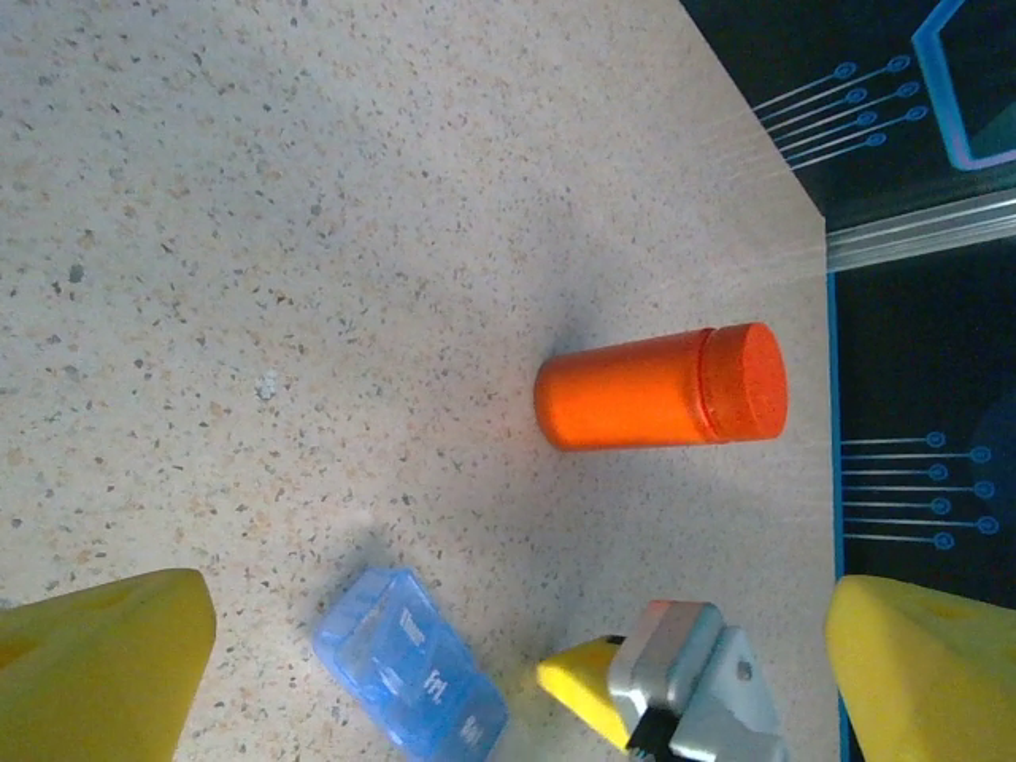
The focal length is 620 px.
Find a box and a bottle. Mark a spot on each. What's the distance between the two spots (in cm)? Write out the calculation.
Box: at (410, 664), depth ≈ 21.5 cm
Bottle: at (659, 388), depth ≈ 26.8 cm
Gap across the image ≈ 13.8 cm
Depth gap = 26.8 - 21.5 = 5.3 cm
Distance = √(gap across the image² + depth gap²) = √(13.8² + 5.3²) = 14.8 cm
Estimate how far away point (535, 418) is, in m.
0.316
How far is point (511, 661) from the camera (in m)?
0.284
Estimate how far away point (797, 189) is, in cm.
70.5
